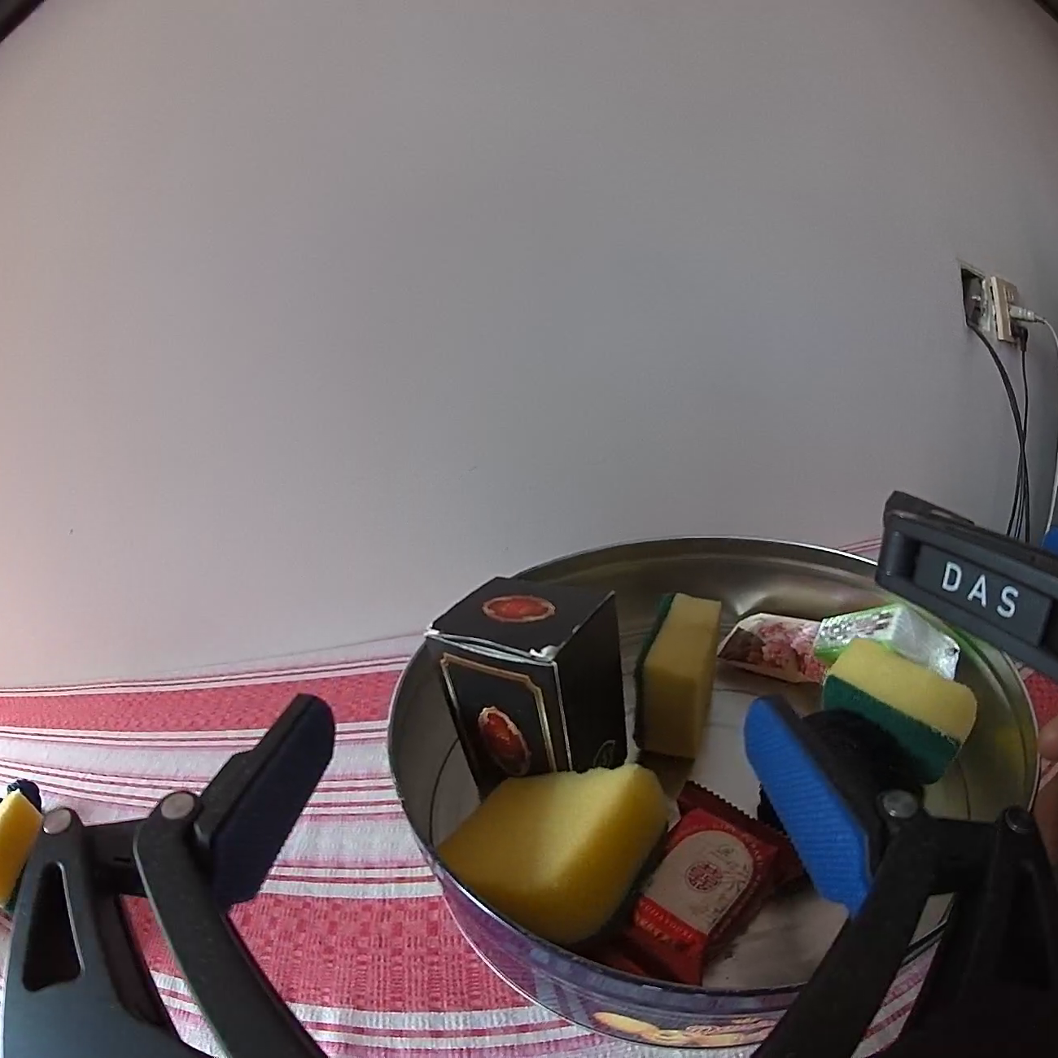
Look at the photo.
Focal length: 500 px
Prompt: Looking at this photo, which side of the candy wrapper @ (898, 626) holds the yellow sponge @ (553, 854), right or left?
Response: left

Prompt: Moving the candy wrapper which way, right or left, would make it less off-centre in the picture?
Response: left

